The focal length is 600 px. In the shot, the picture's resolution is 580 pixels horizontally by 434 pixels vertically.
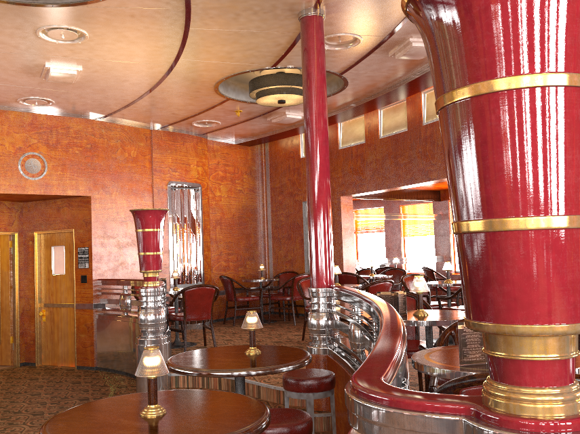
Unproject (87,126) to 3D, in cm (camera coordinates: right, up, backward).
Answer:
(-288, 129, -850)

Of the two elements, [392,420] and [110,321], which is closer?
[392,420]

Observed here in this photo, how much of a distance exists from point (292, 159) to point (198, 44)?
17.3 feet

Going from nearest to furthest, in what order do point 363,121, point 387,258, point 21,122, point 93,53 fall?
point 93,53 < point 21,122 < point 363,121 < point 387,258

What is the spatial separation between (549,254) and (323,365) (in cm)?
405

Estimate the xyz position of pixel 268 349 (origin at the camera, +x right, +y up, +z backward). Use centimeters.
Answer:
(-13, -82, -370)

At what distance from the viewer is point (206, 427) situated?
6.78 feet

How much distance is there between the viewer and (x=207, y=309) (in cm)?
712

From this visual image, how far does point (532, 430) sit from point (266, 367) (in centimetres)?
226

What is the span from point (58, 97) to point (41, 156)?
38.7 inches

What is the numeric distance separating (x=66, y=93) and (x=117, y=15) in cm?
266

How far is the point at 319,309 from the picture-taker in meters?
4.93

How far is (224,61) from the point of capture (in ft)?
20.9

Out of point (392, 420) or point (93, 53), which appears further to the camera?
point (93, 53)

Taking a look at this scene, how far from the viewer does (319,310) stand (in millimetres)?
4931

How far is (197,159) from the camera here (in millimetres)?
10022

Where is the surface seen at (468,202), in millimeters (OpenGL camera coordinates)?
(308, 25, -1046)

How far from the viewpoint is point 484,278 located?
40.5 inches

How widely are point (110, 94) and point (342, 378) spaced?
16.1 feet

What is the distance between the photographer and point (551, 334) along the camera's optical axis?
98 centimetres

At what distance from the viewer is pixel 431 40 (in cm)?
110

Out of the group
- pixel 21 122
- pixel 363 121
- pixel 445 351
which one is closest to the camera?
pixel 445 351

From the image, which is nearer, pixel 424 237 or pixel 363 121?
pixel 363 121
